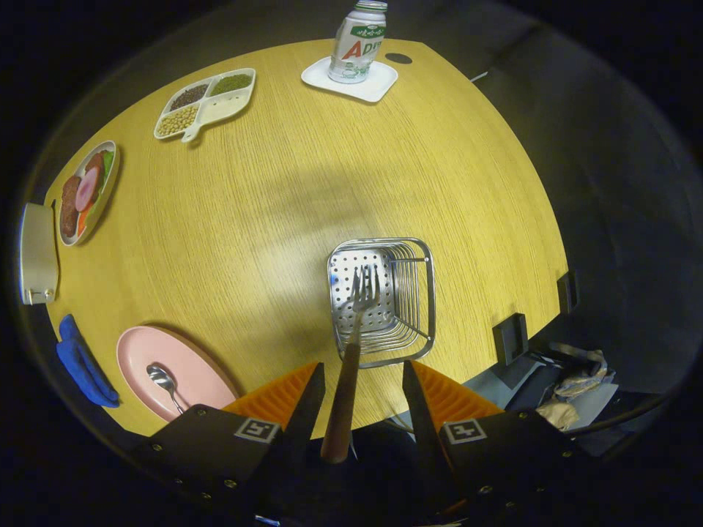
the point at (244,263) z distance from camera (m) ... 0.241
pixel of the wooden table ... (277,184)
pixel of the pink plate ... (203,373)
